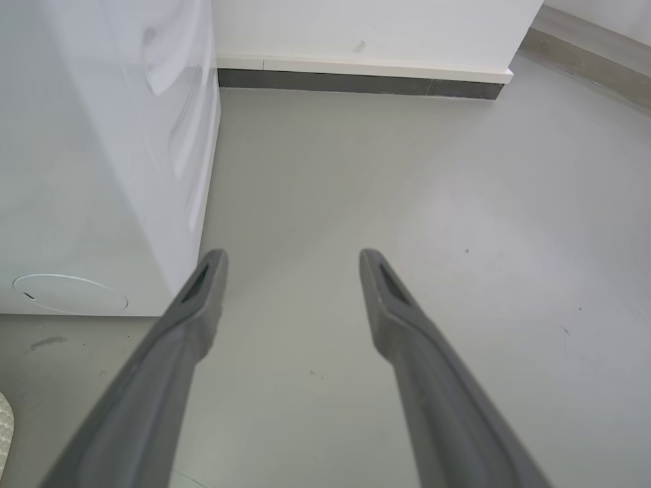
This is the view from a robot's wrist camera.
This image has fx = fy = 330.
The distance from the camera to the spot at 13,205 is 22 centimetres.
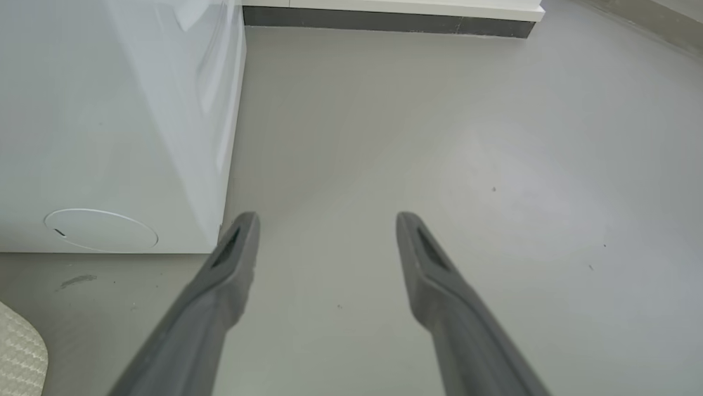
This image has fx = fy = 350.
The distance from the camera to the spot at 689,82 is 88 centimetres.
